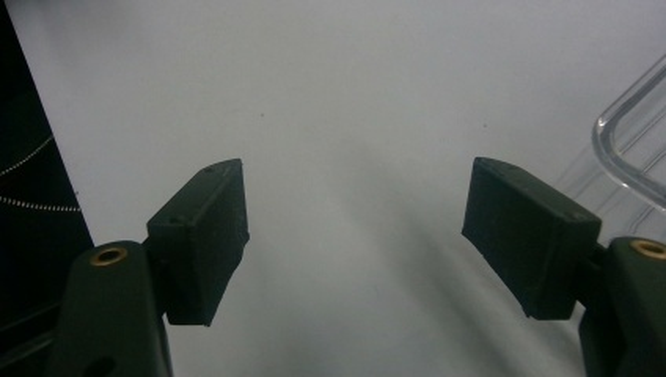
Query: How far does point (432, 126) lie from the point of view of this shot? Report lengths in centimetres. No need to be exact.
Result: 16 centimetres
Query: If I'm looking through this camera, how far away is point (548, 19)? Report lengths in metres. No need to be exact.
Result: 0.17 metres
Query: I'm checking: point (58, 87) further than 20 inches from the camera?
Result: no
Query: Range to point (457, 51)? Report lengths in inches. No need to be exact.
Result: 7 inches
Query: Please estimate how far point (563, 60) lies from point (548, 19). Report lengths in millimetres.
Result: 26 millimetres
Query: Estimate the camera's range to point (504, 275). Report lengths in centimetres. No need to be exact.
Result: 9 centimetres
